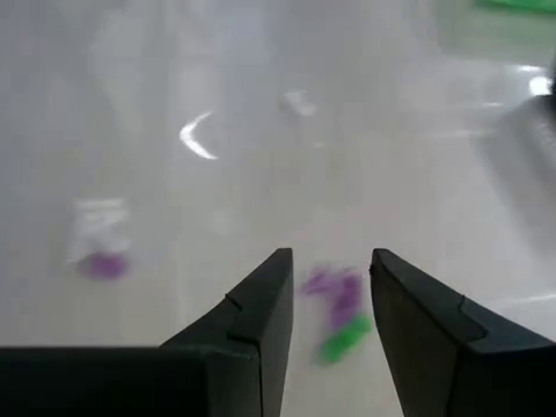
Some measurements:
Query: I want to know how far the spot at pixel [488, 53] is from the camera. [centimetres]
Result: 33.2 cm
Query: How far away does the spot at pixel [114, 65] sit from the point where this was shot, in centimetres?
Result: 29.8 cm
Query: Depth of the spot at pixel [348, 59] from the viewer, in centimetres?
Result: 31.7 cm
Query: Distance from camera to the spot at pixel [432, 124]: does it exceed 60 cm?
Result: No
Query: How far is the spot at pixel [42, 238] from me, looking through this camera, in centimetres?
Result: 23.4 cm
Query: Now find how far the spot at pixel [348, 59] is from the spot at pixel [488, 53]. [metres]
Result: 0.137 m
